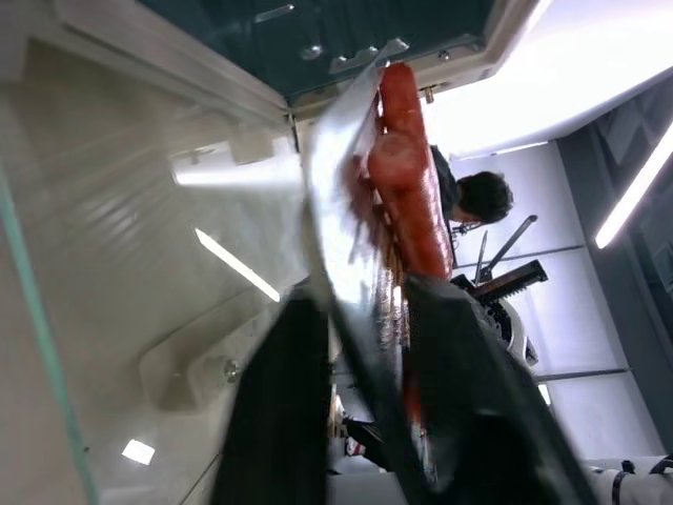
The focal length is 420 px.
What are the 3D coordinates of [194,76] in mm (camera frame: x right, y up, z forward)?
(-69, 87, 201)

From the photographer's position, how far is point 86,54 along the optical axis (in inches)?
5.44

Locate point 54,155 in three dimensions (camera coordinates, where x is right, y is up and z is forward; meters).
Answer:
(-0.084, 0.029, 0.122)

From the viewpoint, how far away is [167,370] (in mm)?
152

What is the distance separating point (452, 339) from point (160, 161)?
143 mm

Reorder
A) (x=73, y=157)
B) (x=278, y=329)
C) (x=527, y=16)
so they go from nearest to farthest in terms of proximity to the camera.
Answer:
(x=278, y=329), (x=73, y=157), (x=527, y=16)

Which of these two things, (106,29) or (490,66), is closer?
(106,29)

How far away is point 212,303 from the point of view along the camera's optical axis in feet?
0.61

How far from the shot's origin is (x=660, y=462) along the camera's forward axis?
0.33 m

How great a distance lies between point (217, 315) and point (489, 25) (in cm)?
25.9

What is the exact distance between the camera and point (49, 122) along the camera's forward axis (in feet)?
0.40

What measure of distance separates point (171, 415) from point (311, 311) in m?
0.11

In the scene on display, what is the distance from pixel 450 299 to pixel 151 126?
0.14 m

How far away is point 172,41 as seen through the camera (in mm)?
185

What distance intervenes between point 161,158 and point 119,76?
0.107 ft

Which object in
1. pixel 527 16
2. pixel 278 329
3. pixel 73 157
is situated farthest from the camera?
pixel 527 16

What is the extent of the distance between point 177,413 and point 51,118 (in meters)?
0.11

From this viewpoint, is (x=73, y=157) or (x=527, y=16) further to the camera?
(x=527, y=16)

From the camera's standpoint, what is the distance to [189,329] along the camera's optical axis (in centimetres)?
16.8

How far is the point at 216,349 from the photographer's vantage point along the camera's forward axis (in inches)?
7.17

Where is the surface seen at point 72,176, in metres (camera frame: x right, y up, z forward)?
(-0.081, 0.024, 0.127)

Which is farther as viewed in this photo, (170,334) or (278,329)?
(170,334)

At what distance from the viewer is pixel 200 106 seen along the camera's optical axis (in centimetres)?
20.3
